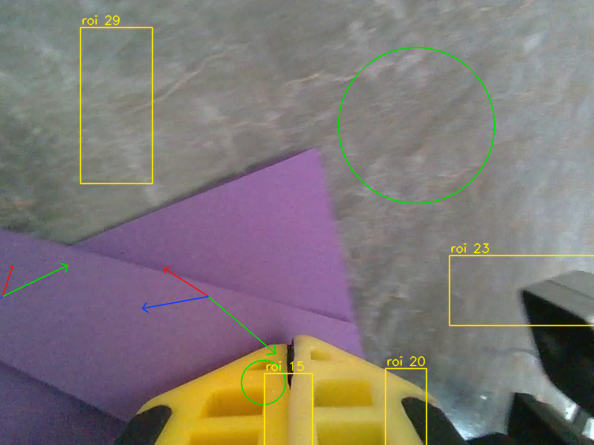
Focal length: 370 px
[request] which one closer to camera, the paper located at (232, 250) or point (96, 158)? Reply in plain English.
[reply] Looks like point (96, 158).
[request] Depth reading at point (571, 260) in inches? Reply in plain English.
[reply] That's 12.4 inches.
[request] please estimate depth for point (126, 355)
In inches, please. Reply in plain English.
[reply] Roughly 2.8 inches from the viewpoint.
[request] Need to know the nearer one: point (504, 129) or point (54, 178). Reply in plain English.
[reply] Point (54, 178), I think.
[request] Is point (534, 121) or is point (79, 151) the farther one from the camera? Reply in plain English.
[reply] Point (534, 121), by depth.
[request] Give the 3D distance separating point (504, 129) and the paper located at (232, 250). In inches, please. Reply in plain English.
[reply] Looks like 6.8 inches.
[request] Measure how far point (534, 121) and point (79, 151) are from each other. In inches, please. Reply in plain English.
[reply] Close to 9.7 inches.
